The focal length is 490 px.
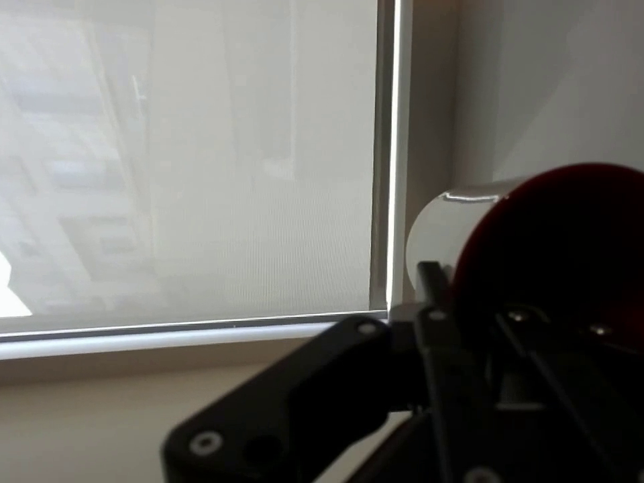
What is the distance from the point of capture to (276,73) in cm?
106.5

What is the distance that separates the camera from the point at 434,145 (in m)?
1.027

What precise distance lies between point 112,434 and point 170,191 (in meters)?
0.558

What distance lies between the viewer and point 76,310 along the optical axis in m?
1.223

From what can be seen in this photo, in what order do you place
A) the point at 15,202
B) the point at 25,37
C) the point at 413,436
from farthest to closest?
the point at 15,202 > the point at 25,37 > the point at 413,436

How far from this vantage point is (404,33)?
1.005m

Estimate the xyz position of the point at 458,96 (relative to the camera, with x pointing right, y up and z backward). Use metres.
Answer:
(0.288, 0.305, -1.021)

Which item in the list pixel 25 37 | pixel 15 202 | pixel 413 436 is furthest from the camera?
pixel 15 202

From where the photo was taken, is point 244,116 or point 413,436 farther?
point 244,116

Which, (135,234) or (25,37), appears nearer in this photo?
(25,37)

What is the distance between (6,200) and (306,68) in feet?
2.315

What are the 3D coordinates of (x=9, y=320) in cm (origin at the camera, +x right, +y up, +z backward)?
(-73.2, -18.6, -121.5)

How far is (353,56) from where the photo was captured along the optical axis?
1075 millimetres

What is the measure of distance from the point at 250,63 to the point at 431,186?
1.525 ft

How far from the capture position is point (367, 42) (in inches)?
42.24

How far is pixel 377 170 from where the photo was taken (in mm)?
1123

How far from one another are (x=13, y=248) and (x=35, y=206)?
0.118 metres

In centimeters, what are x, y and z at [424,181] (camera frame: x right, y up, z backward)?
(22.0, 12.9, -104.2)

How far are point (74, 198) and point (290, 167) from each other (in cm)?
47.3

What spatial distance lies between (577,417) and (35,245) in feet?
4.180

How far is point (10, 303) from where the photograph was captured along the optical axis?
3.954 feet

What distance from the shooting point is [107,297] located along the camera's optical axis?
121.7 cm

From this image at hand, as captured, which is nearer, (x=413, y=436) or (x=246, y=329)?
(x=413, y=436)
